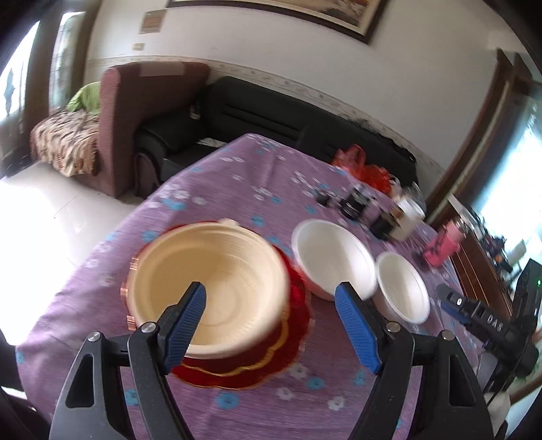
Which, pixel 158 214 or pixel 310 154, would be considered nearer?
pixel 158 214

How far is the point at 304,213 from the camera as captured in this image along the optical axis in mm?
442

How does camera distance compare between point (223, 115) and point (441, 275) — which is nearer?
point (441, 275)

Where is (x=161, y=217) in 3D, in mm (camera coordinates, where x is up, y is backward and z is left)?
(17, -286, 167)

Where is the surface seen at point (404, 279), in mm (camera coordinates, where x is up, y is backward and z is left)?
(-104, -354, -272)

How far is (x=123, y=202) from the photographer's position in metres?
1.188

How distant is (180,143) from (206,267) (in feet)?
3.853

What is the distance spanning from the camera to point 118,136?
2.901 ft

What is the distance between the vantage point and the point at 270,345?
196mm

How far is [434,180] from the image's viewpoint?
4.960 feet

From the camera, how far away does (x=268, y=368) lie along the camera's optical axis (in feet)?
0.555

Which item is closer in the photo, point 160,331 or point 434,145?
point 160,331

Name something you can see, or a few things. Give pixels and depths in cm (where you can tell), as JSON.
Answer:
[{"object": "red bag", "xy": [359, 166], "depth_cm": 109.4}, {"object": "larger white bowl", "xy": [334, 257], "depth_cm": 35.5}, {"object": "red scalloped plate", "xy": [244, 367], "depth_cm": 16.9}, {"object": "cream bowl", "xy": [210, 288]}, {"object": "smaller white bowl", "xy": [401, 291], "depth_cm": 35.0}, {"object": "black sofa", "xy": [271, 118], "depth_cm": 135.0}]

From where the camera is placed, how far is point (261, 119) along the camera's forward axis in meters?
1.356

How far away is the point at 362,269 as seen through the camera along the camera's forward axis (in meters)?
0.324

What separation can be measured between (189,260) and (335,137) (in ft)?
4.670

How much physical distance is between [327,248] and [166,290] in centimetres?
26.7

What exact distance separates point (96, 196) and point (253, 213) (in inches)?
58.01
